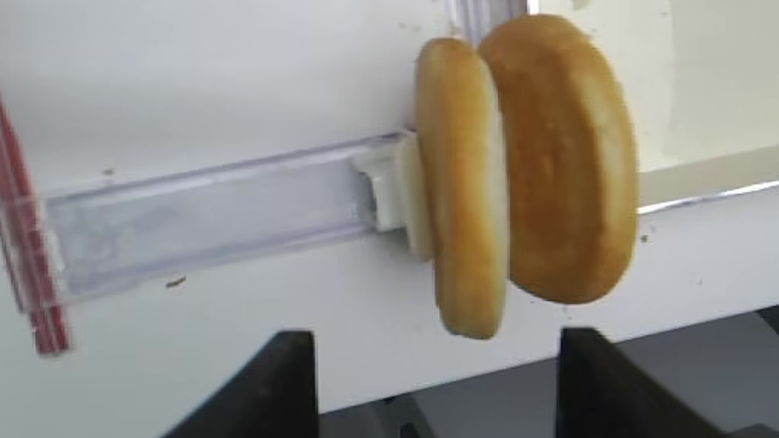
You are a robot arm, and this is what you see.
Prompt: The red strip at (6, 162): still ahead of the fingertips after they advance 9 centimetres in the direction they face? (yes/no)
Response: Yes

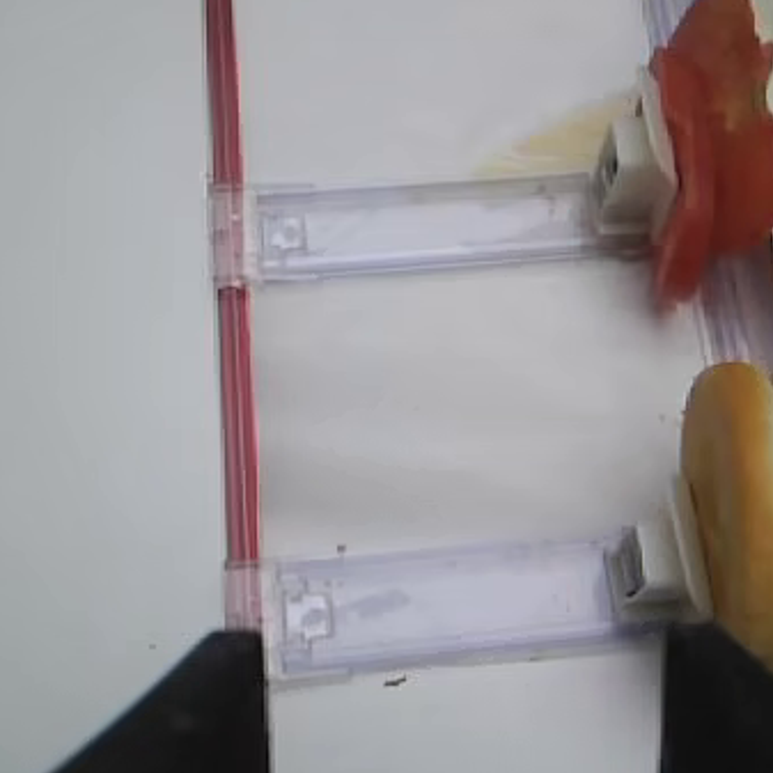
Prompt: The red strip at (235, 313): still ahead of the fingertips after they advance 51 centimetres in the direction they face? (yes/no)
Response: No

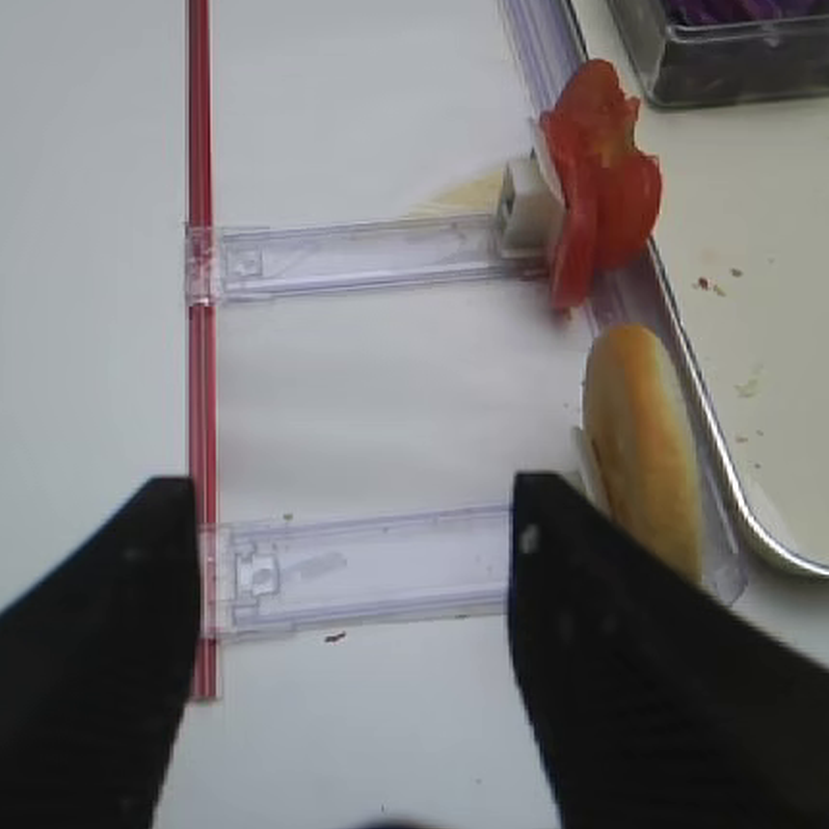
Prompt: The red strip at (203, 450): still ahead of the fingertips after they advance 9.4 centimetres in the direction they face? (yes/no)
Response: Yes

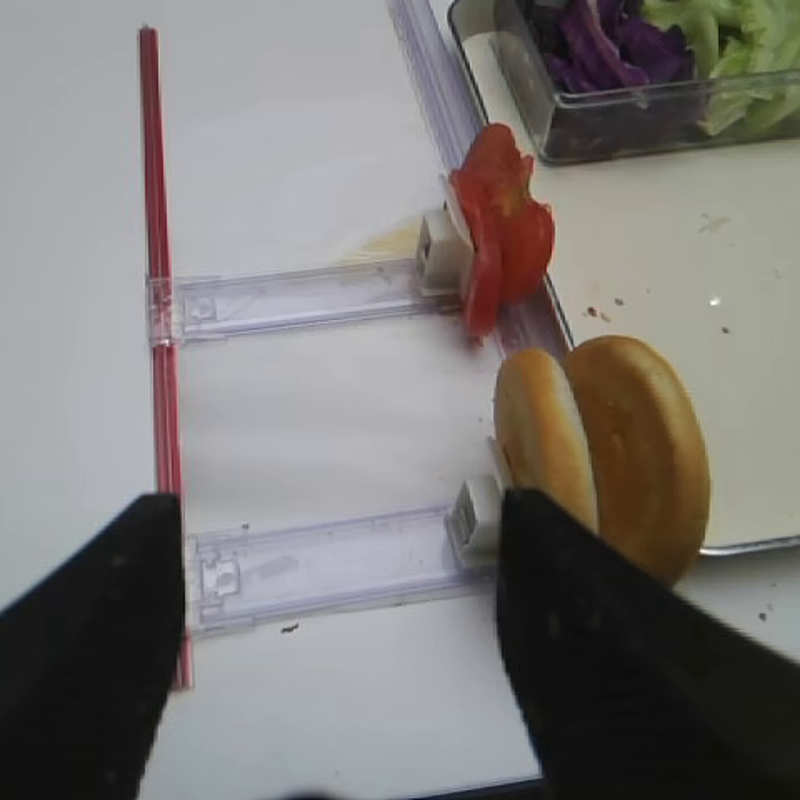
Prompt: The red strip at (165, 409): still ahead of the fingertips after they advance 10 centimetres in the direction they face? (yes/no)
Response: Yes

